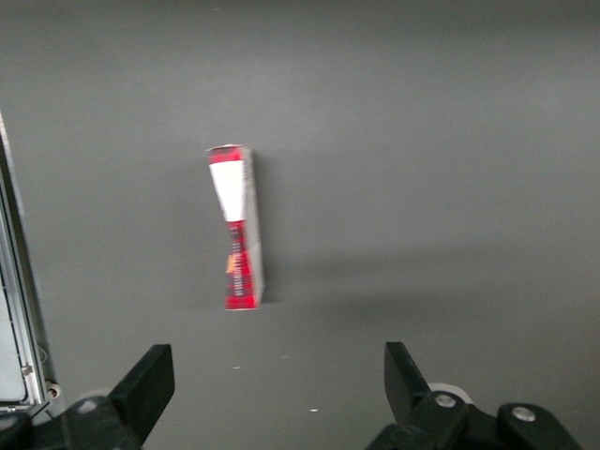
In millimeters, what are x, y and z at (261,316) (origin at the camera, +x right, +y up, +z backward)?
(-67, -139, -584)

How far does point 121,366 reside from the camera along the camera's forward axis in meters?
0.61

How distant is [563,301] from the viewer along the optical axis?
1.860 ft

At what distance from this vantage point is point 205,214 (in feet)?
1.84

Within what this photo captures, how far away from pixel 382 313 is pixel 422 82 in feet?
1.16

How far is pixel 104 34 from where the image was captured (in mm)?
521

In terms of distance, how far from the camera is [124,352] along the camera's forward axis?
602 millimetres

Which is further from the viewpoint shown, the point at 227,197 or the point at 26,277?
the point at 26,277

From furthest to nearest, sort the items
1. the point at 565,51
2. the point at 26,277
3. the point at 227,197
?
the point at 26,277, the point at 565,51, the point at 227,197

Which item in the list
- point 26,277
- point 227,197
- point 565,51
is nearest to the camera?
point 227,197

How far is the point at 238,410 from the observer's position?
2.012 ft

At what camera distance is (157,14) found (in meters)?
0.52

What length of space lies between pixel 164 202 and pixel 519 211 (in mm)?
541

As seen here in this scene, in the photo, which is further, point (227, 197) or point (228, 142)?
point (228, 142)

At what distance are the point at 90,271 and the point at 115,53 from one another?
1.097 feet

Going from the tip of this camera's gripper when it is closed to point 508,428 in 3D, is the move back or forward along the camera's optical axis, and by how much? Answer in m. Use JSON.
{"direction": "back", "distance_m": 0.072}

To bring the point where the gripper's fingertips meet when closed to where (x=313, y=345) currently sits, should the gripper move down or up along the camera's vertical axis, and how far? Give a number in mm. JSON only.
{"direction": "down", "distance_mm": 135}

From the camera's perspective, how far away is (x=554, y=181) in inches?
21.17

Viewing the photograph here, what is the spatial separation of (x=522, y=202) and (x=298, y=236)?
13.46 inches

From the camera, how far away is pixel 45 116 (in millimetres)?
542

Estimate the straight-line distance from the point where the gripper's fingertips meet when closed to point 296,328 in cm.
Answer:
43.6

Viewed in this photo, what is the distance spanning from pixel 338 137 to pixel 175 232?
0.950 ft

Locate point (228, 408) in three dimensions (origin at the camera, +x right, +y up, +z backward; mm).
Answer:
(-126, -302, -613)

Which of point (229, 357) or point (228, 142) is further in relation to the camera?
point (229, 357)

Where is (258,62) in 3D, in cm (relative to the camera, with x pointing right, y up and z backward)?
(-6.4, 24.2, -52.2)

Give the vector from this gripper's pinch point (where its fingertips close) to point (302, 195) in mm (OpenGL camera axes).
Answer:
(12, 104, -388)

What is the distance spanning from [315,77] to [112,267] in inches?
16.92
